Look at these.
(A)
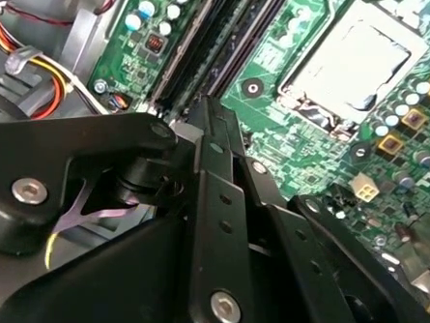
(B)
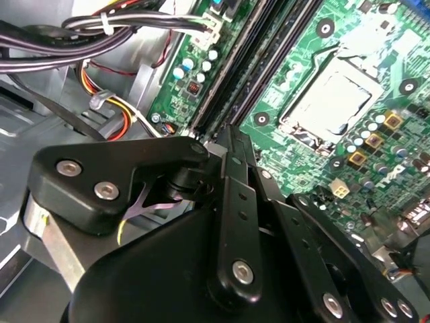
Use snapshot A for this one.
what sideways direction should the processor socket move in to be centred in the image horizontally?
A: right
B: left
B
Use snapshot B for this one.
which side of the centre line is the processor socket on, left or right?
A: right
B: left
A
